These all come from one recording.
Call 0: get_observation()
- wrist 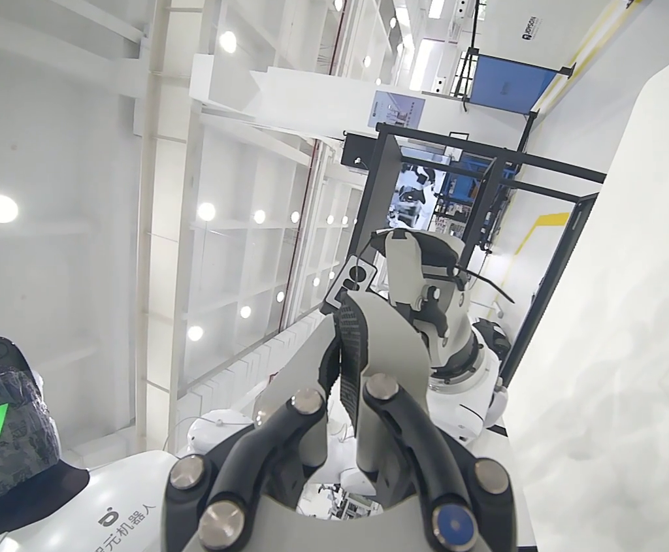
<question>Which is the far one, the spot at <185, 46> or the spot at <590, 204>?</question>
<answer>My answer is the spot at <185, 46>.</answer>
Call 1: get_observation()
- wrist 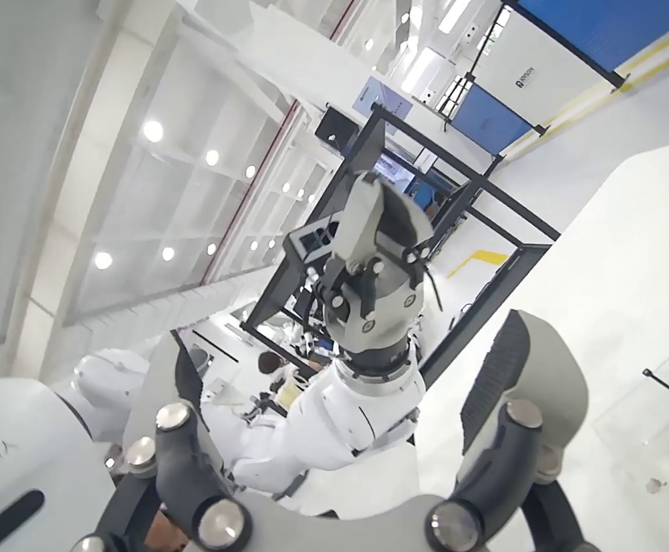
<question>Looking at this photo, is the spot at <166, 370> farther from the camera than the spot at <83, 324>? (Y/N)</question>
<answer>N.</answer>
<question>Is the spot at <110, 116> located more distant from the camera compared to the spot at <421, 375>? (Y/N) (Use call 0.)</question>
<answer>Y.</answer>
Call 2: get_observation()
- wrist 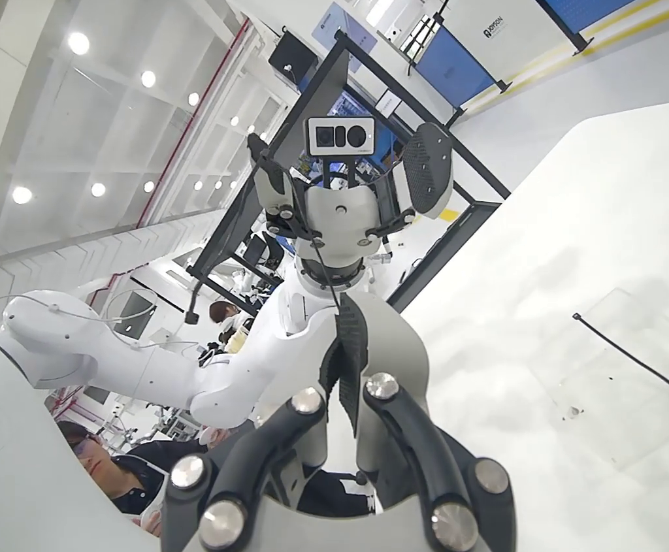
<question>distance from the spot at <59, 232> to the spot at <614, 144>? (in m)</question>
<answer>Around 4.83 metres, point to point.</answer>
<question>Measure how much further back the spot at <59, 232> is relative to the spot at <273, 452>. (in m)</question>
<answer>3.61 metres more distance.</answer>
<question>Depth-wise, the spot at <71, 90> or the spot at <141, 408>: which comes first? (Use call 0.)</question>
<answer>That would be the spot at <71, 90>.</answer>
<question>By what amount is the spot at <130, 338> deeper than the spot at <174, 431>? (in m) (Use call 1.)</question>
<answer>That's about 3.94 metres.</answer>
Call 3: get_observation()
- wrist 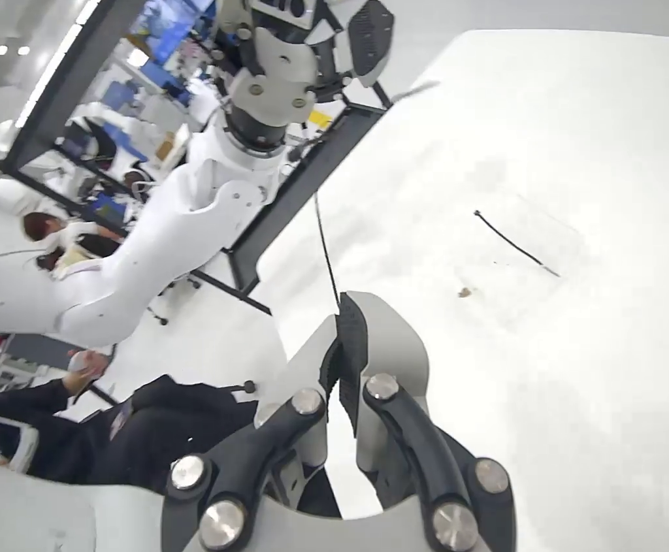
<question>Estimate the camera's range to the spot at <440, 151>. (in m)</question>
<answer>I'd estimate 0.46 metres.</answer>
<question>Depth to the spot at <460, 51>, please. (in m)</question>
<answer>Roughly 0.55 metres.</answer>
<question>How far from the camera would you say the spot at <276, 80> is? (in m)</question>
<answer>Approximately 0.27 metres.</answer>
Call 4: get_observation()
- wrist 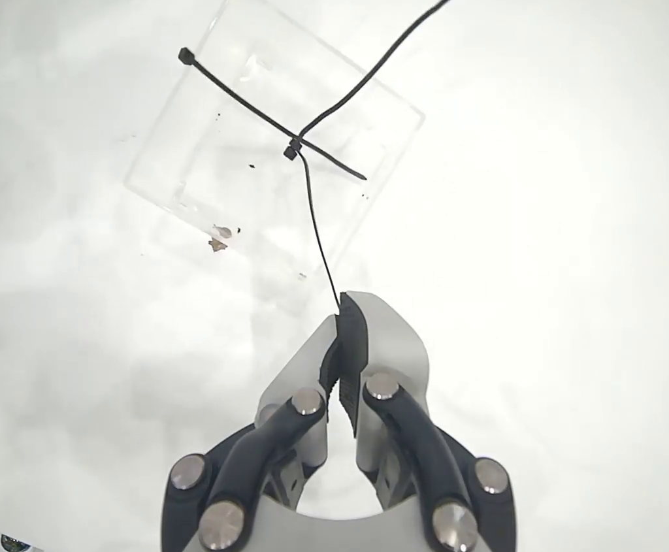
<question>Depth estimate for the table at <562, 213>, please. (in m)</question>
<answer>The camera is 0.20 metres from the table at <562, 213>.</answer>
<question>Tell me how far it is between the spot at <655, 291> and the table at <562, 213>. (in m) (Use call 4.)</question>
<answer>About 0.10 metres.</answer>
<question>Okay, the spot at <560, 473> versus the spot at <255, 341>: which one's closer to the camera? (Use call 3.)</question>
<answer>the spot at <560, 473></answer>
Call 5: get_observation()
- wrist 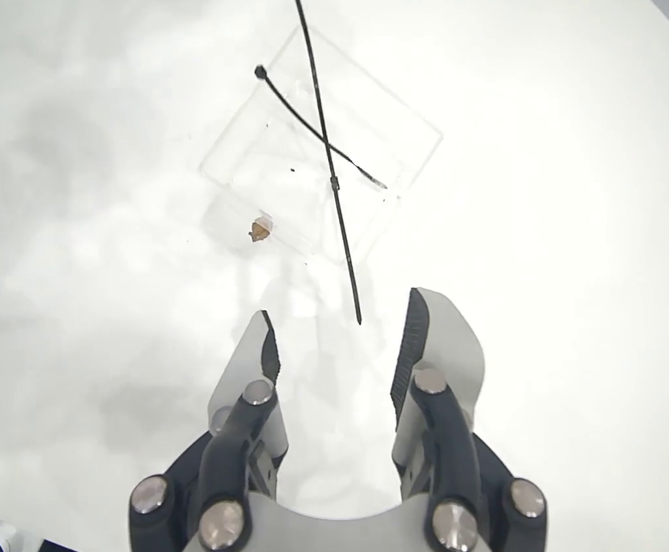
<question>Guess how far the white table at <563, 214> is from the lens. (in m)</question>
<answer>Depth: 0.24 metres.</answer>
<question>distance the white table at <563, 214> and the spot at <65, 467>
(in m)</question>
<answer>Straight line: 0.39 metres.</answer>
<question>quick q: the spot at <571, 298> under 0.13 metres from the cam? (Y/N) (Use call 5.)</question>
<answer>N.</answer>
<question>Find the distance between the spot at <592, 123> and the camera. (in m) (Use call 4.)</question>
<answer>Around 0.19 metres.</answer>
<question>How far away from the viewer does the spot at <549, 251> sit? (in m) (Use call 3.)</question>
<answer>It's roughly 0.29 metres from the lens.</answer>
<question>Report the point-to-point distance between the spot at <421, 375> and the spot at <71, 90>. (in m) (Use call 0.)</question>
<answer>Estimated: 3.26 metres.</answer>
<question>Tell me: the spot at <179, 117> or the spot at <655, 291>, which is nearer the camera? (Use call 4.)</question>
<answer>The spot at <179, 117> is in front.</answer>
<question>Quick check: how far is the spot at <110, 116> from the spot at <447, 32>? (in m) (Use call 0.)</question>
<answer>The distance is about 4.96 metres.</answer>
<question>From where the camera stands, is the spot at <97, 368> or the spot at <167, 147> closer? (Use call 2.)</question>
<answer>The spot at <97, 368> is the nearer one.</answer>
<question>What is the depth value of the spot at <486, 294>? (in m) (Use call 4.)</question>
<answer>Approximately 0.20 metres.</answer>
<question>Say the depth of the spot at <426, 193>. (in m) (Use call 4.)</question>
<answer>About 0.19 metres from the camera.</answer>
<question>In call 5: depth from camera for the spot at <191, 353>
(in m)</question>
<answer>The camera is 0.20 metres from the spot at <191, 353>.</answer>
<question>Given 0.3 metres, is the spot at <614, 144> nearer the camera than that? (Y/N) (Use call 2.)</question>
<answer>N.</answer>
